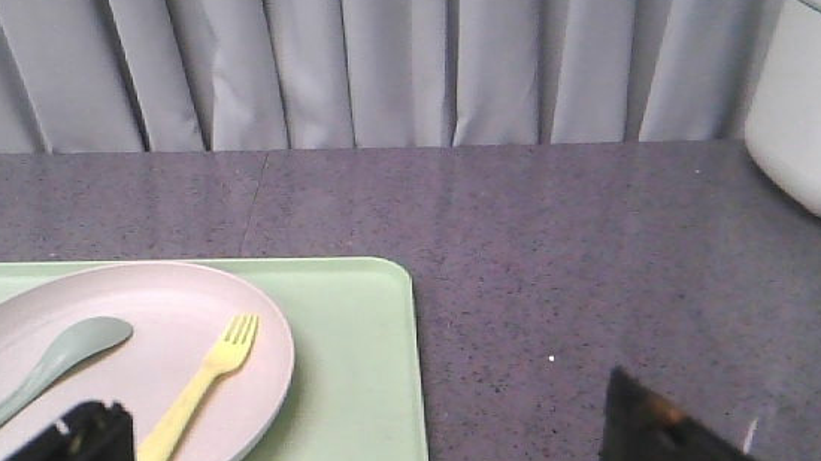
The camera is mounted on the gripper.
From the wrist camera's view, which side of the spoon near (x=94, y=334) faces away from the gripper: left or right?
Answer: left
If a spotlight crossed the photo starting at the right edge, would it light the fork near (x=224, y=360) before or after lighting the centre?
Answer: after
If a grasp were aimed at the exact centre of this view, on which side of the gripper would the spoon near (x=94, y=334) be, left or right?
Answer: left
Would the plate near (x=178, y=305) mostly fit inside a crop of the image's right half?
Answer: no
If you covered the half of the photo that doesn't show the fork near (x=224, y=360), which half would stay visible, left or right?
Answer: left
